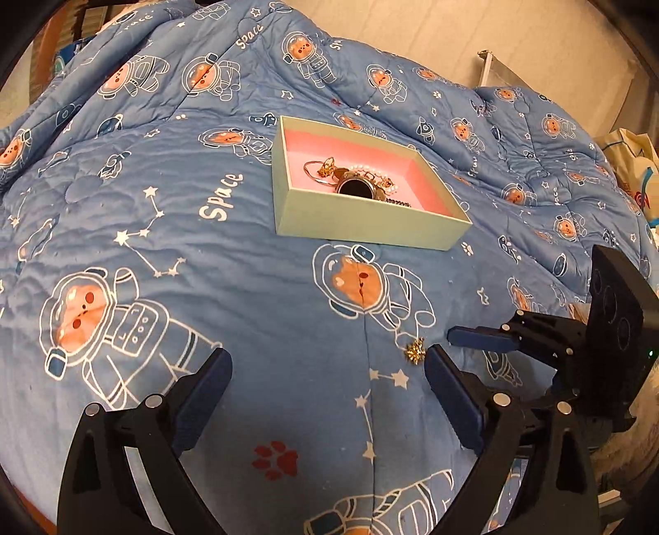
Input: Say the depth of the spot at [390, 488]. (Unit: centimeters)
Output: Approx. 10 cm
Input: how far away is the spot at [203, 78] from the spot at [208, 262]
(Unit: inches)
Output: Approx. 14 in
